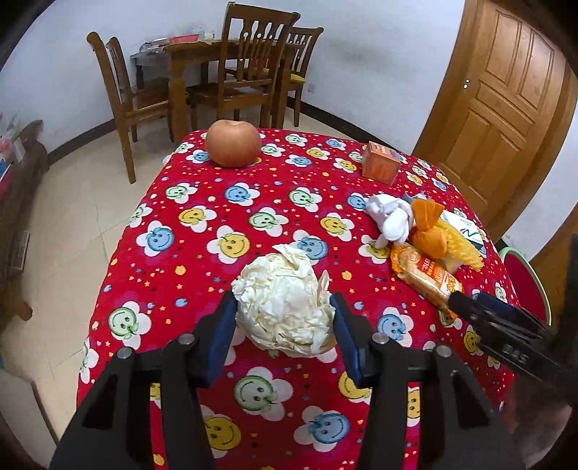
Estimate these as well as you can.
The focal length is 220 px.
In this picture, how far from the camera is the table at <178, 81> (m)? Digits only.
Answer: 0.745
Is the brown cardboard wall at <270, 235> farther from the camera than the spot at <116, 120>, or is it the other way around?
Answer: not in the image
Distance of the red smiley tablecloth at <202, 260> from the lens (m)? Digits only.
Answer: 0.183
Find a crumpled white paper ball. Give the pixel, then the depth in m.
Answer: <285, 307>, 0.098 metres
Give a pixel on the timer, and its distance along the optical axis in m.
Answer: no timer visible
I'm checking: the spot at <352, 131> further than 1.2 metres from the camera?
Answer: yes
